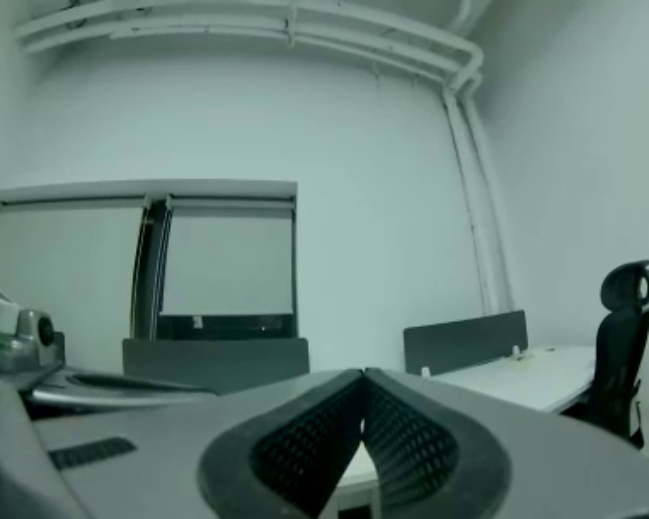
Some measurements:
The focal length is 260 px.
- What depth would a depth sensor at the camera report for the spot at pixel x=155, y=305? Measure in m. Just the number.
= 1.26
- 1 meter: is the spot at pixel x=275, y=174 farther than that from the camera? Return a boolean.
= True
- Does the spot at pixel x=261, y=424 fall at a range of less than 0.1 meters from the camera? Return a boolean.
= True
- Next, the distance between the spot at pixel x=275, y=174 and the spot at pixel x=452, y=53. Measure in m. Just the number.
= 1.75
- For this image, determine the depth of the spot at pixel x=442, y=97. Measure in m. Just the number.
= 1.69
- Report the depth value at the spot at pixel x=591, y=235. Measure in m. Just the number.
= 0.93
